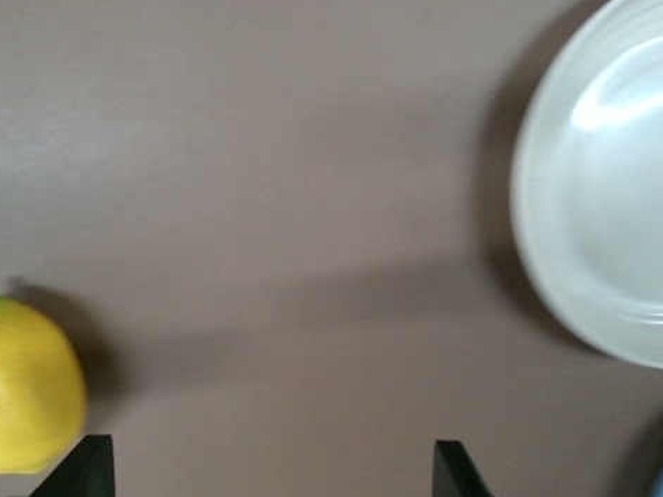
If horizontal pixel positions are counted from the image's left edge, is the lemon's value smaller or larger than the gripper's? smaller
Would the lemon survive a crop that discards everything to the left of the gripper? no
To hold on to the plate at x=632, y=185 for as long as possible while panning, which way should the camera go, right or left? right
